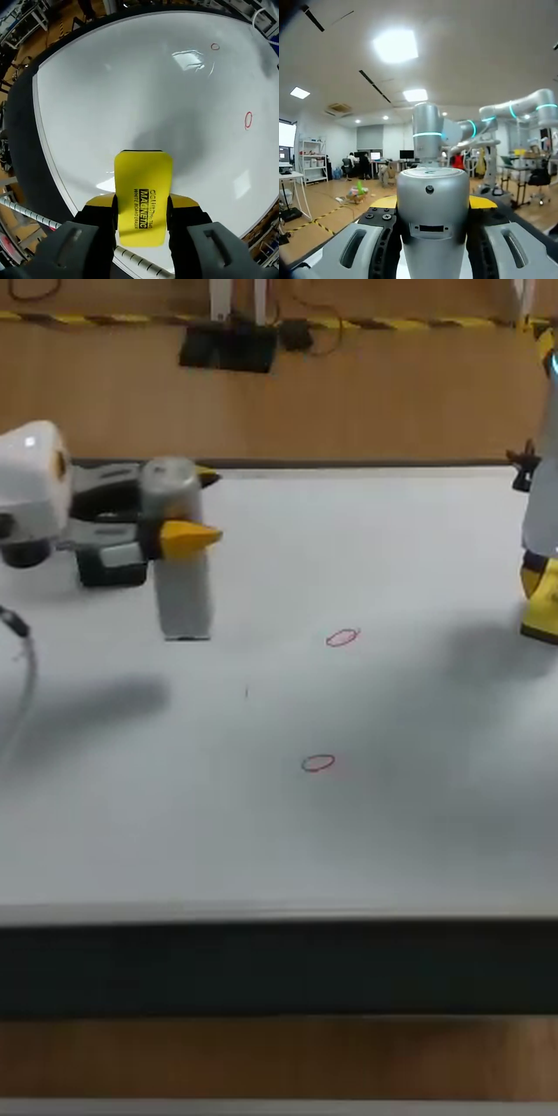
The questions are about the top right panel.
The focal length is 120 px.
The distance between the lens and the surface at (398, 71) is 7ft.
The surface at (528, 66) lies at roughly 4ft from the camera.
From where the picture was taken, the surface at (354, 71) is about 6ft away.
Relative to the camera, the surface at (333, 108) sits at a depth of 12ft.
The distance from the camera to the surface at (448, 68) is 7ft.
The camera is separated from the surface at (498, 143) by 6ft.
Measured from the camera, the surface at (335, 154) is 15ft away.
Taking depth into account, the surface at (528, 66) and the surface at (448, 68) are 6ft apart.
